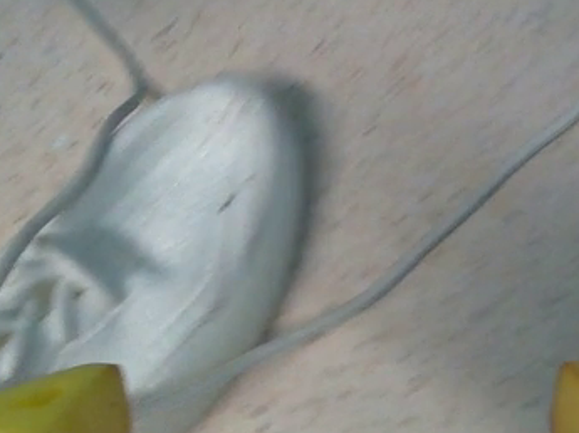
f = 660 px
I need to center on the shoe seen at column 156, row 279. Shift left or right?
left
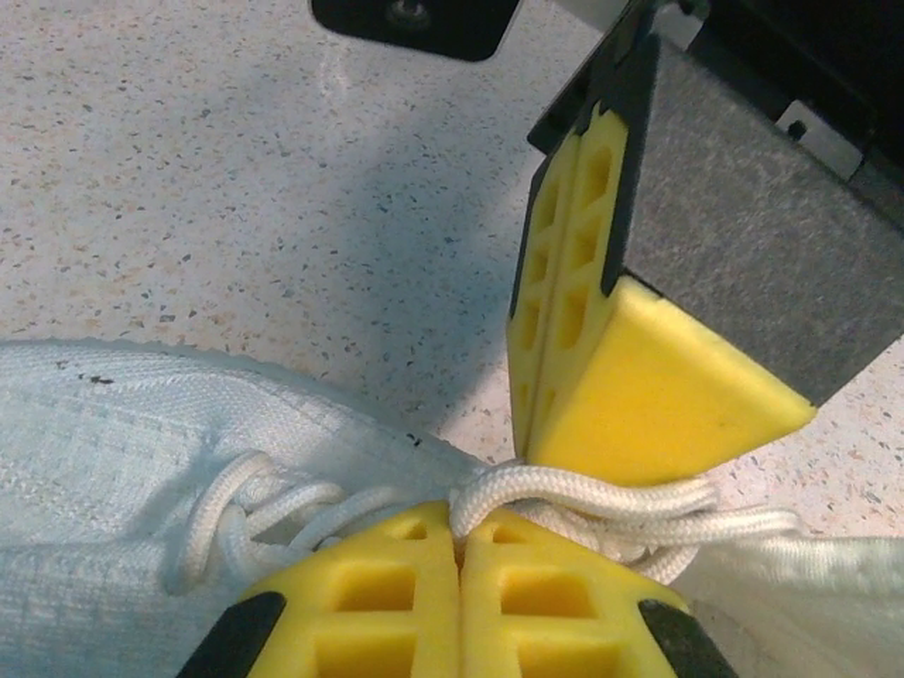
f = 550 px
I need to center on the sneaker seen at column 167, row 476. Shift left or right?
left
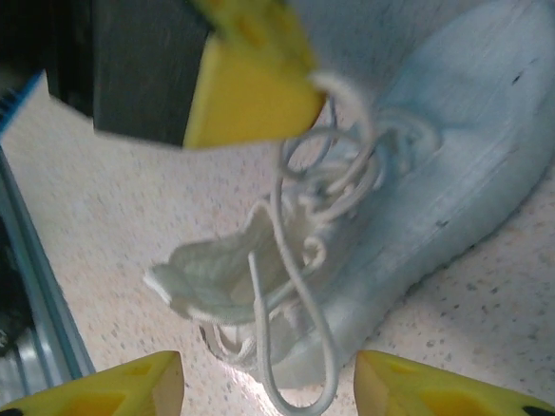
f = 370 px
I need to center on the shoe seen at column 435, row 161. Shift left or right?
right
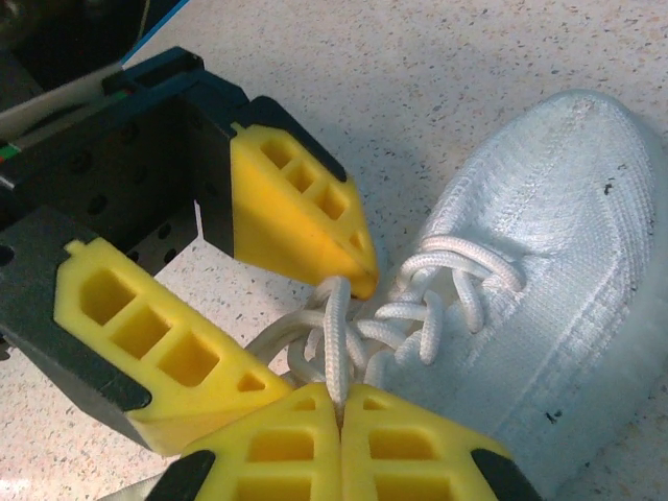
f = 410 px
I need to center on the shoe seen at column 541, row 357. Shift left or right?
right
